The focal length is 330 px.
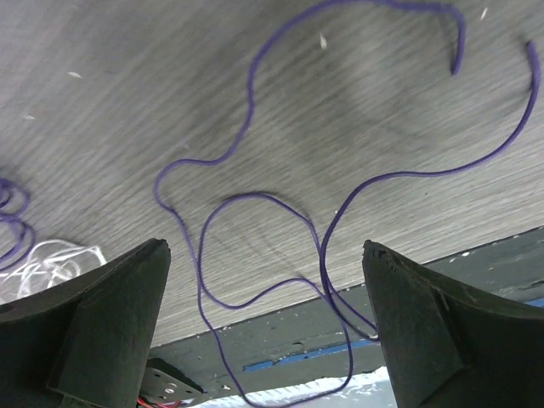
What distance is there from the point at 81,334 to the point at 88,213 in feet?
0.380

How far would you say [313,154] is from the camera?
0.141 metres

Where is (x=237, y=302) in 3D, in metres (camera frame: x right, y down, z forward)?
(-0.023, 0.064, 0.222)

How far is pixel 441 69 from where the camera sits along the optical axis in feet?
0.371

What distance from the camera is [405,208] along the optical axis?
0.510ft

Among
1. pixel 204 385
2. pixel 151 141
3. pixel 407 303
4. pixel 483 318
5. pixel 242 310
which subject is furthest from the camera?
pixel 204 385

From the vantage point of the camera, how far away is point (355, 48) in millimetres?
112

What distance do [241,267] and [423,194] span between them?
0.350 ft

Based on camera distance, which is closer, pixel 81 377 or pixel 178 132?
pixel 81 377

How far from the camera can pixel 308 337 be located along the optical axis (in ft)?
0.804

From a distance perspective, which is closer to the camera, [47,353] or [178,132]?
[47,353]

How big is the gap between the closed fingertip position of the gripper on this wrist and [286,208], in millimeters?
23

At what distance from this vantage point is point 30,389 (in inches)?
2.57

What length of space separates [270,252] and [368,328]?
98mm

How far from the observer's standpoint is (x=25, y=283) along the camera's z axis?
233 millimetres

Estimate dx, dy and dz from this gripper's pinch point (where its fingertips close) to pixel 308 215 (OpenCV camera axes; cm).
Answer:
(2.1, -1.4, 1.5)

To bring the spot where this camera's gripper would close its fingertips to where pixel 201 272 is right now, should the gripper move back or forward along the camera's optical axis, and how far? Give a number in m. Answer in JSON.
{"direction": "forward", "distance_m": 0.055}

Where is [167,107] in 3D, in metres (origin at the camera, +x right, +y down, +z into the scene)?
(-0.042, -0.039, 0.133)

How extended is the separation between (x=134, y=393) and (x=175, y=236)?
0.286 feet

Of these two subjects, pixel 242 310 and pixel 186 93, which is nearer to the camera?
pixel 186 93

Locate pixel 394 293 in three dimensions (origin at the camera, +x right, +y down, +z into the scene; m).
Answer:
(0.041, 0.029, 0.111)

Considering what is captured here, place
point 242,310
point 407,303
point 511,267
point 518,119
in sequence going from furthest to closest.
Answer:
1. point 242,310
2. point 511,267
3. point 518,119
4. point 407,303

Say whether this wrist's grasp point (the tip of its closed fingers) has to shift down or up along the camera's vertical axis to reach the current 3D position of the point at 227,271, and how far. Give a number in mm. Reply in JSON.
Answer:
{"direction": "down", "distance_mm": 21}

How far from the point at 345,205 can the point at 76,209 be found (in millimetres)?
141

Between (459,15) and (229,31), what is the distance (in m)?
0.073

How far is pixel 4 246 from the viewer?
0.679ft

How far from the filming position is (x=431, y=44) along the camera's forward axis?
108 millimetres
